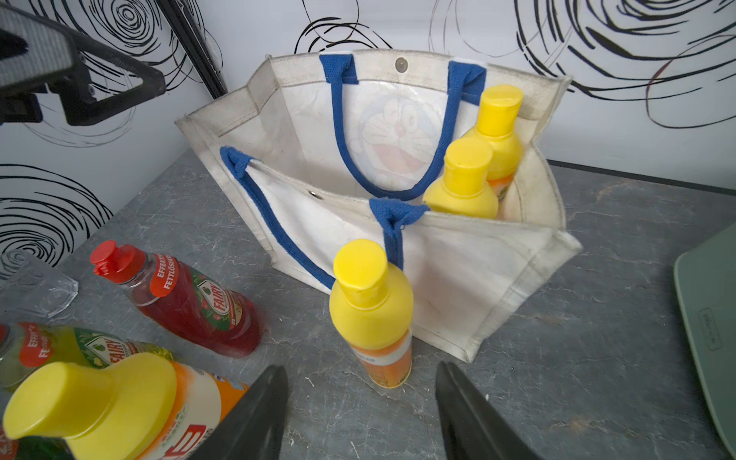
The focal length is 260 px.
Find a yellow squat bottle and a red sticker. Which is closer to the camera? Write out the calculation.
Yellow squat bottle: pixel (372, 298), depth ≈ 13.2 cm
Red sticker: pixel (165, 278), depth ≈ 24.0 cm
Compare the depths: 13.2 < 24.0
Closer: yellow squat bottle
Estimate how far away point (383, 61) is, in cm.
27.9
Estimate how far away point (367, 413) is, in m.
0.294
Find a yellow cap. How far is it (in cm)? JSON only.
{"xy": [502, 98], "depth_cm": 18.4}
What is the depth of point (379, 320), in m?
0.145
